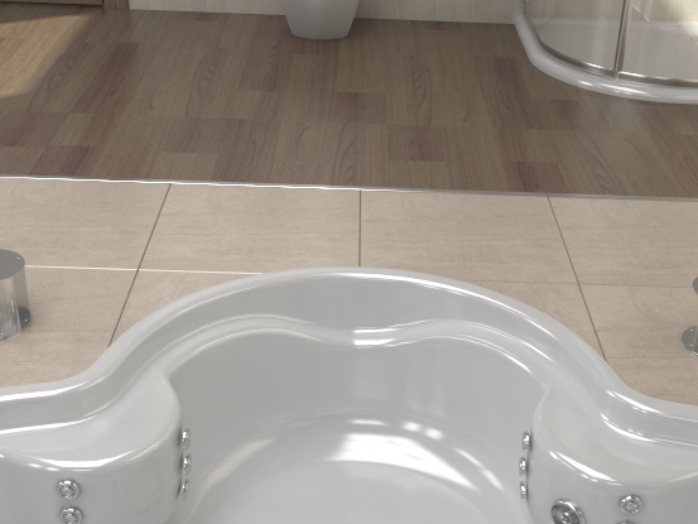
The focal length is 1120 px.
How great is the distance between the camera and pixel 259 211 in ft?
9.30

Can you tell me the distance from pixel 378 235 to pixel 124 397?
0.82 m

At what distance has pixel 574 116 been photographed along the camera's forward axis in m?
3.54

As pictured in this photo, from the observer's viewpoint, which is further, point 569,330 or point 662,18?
point 662,18

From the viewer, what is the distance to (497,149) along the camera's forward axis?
10.7 ft

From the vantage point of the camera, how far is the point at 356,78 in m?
3.81

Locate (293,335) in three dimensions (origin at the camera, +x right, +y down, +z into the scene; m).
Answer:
(-0.12, 0.16, 2.49)

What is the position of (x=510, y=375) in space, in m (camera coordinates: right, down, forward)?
(0.34, 0.24, 2.37)

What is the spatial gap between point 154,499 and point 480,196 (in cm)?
129

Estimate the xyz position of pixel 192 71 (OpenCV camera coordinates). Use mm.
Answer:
(-527, -642, 3821)

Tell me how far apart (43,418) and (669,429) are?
1.16 m

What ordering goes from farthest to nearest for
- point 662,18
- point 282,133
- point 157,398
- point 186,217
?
1. point 662,18
2. point 282,133
3. point 186,217
4. point 157,398

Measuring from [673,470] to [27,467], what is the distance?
1162 mm

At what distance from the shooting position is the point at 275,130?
335 cm

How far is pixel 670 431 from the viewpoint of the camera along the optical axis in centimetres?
207

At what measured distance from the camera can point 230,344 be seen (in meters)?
2.41

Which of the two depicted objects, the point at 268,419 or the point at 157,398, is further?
the point at 268,419

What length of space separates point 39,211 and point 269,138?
0.77 metres

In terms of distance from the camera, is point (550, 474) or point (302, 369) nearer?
point (550, 474)

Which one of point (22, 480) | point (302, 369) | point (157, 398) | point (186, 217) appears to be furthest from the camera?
point (186, 217)

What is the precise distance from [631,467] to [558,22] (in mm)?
2241

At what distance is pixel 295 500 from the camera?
8.00ft

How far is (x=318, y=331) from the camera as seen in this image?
2.53 m
